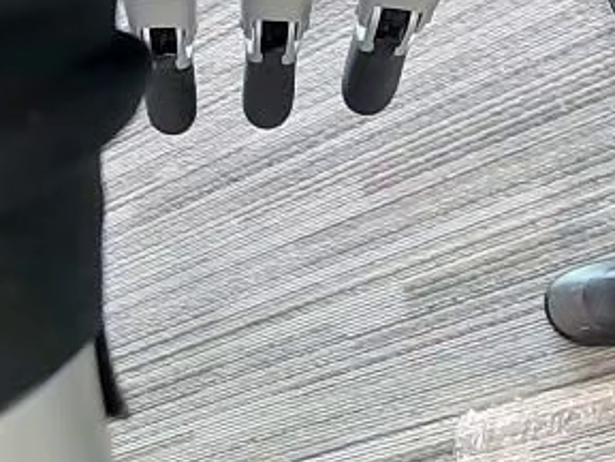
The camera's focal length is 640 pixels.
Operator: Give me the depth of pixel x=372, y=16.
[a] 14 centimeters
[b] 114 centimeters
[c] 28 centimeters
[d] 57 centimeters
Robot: [a] 14 centimeters
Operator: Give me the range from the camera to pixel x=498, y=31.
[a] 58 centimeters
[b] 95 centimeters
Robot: [a] 58 centimeters
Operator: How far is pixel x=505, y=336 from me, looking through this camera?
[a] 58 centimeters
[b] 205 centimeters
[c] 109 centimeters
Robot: [a] 58 centimeters
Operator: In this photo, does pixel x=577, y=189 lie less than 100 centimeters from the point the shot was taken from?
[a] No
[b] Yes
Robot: [b] Yes
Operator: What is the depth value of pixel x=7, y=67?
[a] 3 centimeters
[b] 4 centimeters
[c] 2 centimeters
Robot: [b] 4 centimeters
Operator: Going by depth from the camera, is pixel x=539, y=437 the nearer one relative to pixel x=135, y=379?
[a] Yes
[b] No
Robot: [a] Yes
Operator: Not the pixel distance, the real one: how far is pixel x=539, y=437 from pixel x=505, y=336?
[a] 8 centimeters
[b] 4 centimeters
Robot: [a] 8 centimeters
